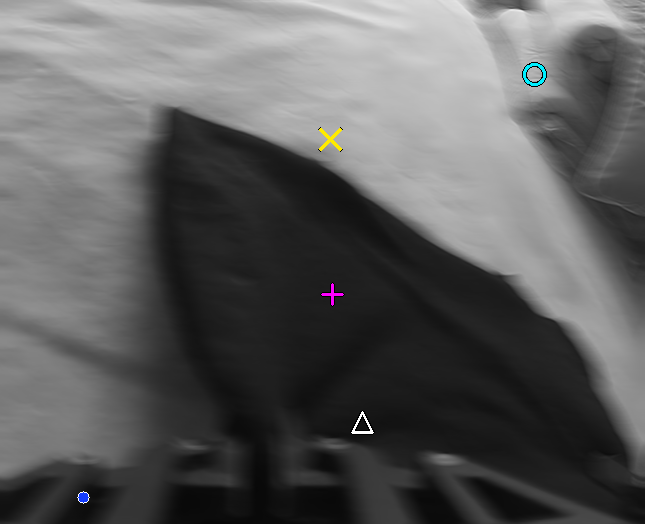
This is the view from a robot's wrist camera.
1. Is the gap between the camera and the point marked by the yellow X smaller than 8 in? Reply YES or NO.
NO
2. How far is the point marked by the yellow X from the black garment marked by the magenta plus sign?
5.4 in or so.
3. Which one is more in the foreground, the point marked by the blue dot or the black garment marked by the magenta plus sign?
It's the point marked by the blue dot.
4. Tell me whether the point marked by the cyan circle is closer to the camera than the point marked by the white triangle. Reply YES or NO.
NO
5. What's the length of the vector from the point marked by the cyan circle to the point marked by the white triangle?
About 34.5 in.
